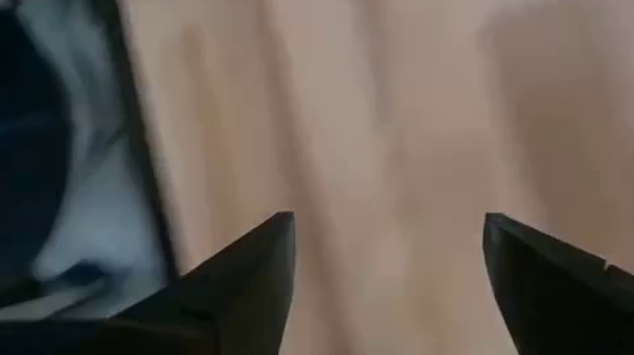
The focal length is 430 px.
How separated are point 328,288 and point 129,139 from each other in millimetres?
153

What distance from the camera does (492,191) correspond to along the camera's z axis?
158 mm

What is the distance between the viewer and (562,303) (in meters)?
0.07

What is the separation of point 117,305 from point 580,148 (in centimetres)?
27.3

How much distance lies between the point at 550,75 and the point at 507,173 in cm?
3.9

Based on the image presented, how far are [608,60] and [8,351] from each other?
0.541ft

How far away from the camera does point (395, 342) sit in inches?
7.42

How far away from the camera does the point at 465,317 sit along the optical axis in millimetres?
170

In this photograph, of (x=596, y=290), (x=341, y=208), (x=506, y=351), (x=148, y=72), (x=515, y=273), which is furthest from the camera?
(x=148, y=72)

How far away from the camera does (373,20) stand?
0.573 feet

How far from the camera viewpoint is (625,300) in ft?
0.19

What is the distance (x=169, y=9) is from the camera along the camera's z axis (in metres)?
0.23

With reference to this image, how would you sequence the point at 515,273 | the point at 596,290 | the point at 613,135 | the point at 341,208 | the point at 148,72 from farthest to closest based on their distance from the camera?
the point at 148,72, the point at 341,208, the point at 613,135, the point at 515,273, the point at 596,290

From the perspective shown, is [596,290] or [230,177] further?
[230,177]

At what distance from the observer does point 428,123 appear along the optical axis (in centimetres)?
16.8

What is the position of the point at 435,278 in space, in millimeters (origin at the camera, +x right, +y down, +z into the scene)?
(49, 42, 175)

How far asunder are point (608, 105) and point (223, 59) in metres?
0.17

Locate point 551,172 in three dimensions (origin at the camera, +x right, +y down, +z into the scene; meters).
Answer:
(0.085, -0.002, 0.147)

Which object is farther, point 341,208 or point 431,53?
point 341,208

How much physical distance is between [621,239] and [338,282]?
11.7 cm

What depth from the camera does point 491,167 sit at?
0.16 meters

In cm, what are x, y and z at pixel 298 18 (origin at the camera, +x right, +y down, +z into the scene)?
(-0.8, -7.3, 19.4)

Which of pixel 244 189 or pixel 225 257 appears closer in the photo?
pixel 225 257
